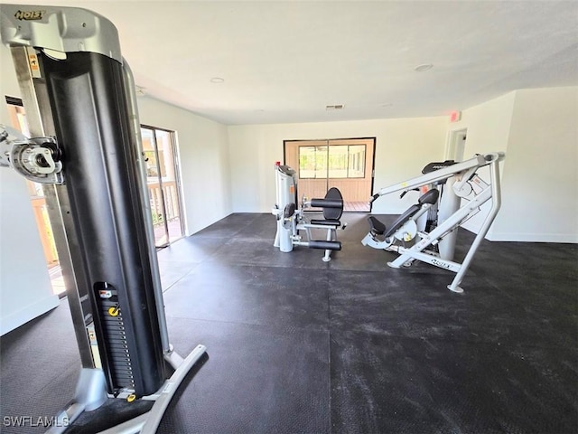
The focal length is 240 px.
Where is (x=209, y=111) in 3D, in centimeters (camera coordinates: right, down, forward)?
(-147, -194, 445)

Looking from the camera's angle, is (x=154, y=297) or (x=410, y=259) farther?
(x=410, y=259)

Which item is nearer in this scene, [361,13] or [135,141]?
[135,141]

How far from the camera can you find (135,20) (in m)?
1.56

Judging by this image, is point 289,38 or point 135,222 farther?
point 289,38

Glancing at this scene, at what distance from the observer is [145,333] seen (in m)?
1.29

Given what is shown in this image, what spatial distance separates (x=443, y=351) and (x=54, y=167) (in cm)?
251

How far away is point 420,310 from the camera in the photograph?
2207mm

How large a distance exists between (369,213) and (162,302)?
5457 mm

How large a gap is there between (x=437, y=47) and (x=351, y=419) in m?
2.74

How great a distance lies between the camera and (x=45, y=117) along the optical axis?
1052mm

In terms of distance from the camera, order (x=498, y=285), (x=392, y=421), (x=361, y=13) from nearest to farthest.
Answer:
(x=392, y=421) → (x=361, y=13) → (x=498, y=285)

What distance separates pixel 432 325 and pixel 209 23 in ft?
9.20

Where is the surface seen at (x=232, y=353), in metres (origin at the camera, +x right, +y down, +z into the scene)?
(-0.41, 0.99, 1.75)

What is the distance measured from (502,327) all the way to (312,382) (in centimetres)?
165

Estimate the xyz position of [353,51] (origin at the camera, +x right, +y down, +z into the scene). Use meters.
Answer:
(0.55, -1.41, 2.07)

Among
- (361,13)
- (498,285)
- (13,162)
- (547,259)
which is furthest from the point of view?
(547,259)

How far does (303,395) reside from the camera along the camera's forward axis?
4.66 feet

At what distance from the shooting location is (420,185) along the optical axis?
2832 mm

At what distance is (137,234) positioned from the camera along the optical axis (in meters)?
1.20

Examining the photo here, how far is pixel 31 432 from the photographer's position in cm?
125

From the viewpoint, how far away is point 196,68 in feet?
7.79

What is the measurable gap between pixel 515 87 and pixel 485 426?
4070mm
